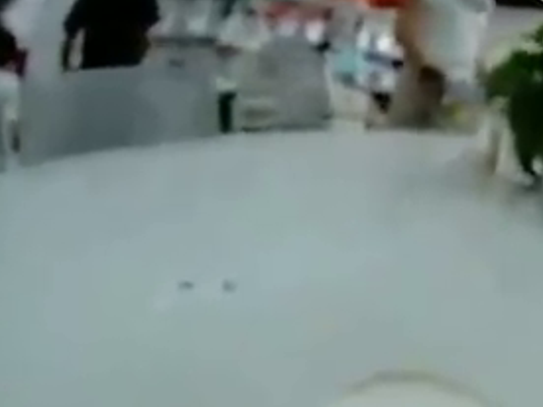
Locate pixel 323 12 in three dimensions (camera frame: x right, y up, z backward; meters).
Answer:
(0.494, 2.471, -5.032)

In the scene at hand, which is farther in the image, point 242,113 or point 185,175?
point 242,113

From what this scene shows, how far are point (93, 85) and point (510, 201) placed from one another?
0.853 meters

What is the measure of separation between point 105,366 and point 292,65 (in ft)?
7.857

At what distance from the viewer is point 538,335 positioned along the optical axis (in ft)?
0.826

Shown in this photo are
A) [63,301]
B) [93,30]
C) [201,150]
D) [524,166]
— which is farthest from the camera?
[93,30]

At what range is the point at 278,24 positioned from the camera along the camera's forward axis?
489.2 centimetres

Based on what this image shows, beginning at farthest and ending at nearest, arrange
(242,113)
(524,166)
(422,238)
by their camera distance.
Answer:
(242,113)
(524,166)
(422,238)

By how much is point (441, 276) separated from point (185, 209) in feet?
1.003

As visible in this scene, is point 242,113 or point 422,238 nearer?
point 422,238

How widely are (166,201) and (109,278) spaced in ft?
0.646

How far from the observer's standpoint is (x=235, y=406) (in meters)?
0.208

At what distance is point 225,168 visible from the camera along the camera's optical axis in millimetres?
695

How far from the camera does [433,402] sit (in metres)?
0.094

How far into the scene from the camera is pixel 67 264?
0.372 m

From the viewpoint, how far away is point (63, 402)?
0.208 m

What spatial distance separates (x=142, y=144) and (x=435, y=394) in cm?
89.3

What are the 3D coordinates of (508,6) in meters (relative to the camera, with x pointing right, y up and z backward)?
(3.210, 3.156, -5.108)

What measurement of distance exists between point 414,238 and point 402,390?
0.341m

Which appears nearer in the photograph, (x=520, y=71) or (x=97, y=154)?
(x=520, y=71)

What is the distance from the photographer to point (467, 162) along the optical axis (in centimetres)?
83.7

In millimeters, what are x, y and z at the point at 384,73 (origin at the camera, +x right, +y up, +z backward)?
(1433, 1810, -5433)

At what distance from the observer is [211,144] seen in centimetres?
88.2
